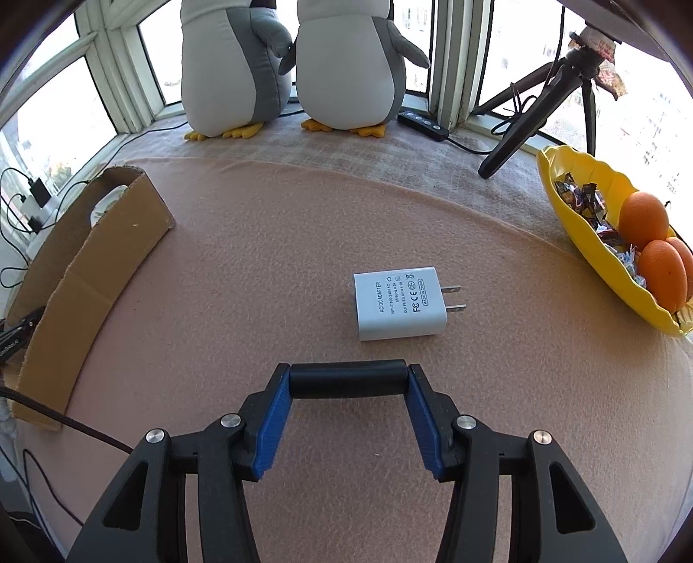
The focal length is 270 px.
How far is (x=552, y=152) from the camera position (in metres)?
0.174

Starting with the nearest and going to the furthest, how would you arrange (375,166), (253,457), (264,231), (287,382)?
1. (253,457)
2. (287,382)
3. (264,231)
4. (375,166)

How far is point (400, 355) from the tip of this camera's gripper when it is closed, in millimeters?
33

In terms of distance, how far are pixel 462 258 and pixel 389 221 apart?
0.060 meters

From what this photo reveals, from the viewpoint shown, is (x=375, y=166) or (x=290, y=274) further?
(x=375, y=166)

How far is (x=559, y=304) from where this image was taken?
0.500 feet

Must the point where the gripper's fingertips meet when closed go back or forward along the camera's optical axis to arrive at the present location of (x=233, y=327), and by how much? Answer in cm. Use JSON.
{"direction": "forward", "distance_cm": 2.9}

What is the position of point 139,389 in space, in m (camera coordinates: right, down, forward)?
(-0.146, 0.062, 0.138)

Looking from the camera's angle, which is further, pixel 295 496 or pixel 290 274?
pixel 290 274

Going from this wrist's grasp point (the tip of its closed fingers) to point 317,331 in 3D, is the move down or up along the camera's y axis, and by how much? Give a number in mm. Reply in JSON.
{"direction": "up", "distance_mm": 19}

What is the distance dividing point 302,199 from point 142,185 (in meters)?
0.142

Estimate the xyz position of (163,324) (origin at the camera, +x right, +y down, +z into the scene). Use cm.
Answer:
(-13.5, 1.7, 16.1)

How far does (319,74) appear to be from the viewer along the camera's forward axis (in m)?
0.206

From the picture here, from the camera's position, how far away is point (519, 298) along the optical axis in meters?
0.157

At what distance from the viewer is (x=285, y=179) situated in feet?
0.741

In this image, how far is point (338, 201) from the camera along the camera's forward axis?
0.678ft

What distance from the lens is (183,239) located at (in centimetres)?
20.0

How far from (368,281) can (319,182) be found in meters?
0.126

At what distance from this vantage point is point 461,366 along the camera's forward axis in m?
0.139

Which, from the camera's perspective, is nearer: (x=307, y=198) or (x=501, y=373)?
(x=501, y=373)

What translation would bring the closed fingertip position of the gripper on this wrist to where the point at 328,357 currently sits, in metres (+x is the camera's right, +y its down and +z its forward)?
(-0.012, -0.005, 0.018)

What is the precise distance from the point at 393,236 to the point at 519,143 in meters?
0.166

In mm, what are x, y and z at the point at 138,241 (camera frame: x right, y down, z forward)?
(-182, -51, 176)

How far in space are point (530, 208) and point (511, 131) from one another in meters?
0.078

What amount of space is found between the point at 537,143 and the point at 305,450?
0.414 m

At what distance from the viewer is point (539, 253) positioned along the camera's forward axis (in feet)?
0.571

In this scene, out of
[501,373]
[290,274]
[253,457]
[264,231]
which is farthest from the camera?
[264,231]
